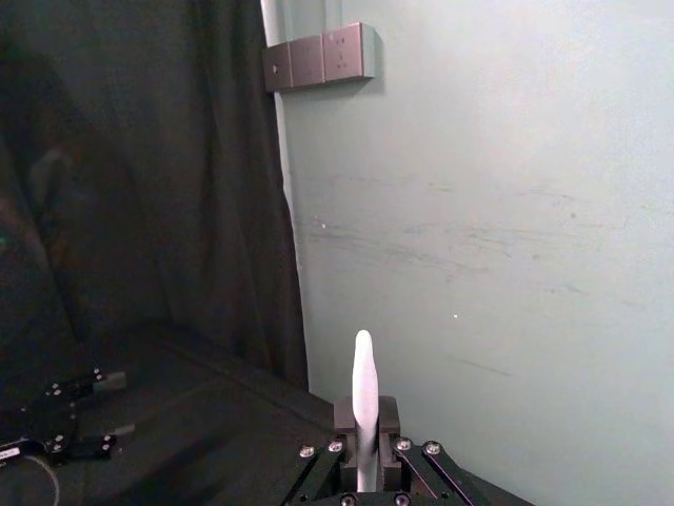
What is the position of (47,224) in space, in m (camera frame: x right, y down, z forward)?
(-0.548, -0.056, 0.781)

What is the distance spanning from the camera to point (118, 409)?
63.4 cm

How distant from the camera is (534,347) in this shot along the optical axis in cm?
70.6

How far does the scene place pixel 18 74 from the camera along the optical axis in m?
0.703

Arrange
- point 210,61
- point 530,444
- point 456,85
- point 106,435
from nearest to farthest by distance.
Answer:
1. point 106,435
2. point 456,85
3. point 530,444
4. point 210,61

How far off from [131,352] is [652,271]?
889 millimetres

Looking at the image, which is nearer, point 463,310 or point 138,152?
point 463,310

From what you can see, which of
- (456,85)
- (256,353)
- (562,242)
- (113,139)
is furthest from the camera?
(256,353)

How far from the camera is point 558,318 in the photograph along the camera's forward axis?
667 millimetres

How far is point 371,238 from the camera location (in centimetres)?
87.3

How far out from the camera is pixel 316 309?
104.3cm

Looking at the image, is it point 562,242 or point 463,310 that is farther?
point 463,310

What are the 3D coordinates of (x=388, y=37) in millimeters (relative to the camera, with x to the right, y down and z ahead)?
(92, -383, 731)

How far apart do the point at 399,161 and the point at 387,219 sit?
119mm

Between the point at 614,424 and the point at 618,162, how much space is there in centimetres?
41.2

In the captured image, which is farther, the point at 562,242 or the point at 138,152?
the point at 138,152

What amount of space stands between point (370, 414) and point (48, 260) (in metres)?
0.865

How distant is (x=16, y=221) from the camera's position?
74.8cm

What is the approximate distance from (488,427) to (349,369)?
0.344 meters

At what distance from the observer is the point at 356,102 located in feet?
2.656

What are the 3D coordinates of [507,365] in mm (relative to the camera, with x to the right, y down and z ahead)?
(309, 202, 747)

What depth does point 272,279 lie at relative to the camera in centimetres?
100.7

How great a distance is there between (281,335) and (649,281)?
76.0 centimetres
